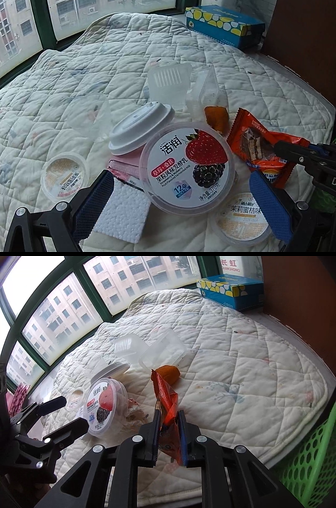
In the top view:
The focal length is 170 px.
Distance of the yogurt tub located at (187, 166) from the lens?
a) 14.7 cm
b) 6.9 cm
c) 66.5 cm
d) 31.2 cm
Answer: a) 14.7 cm
Before the grasp: does the yogurt tub located at (187, 166) fit within a 4 cm grip aperture?
a) Yes
b) No
Answer: b) No
